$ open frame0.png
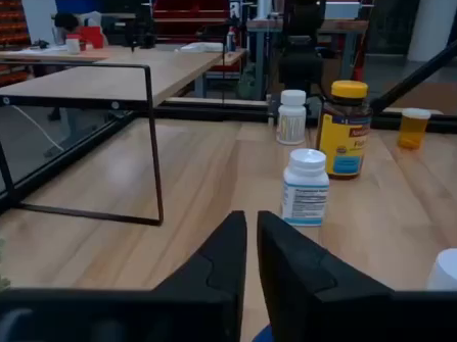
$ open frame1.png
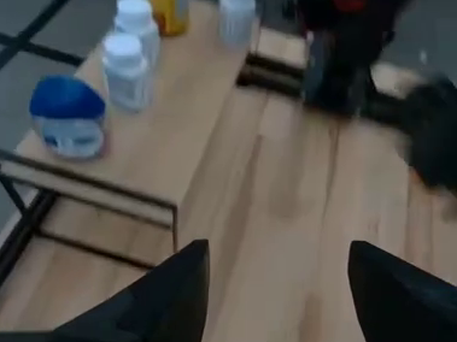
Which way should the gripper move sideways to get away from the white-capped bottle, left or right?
right

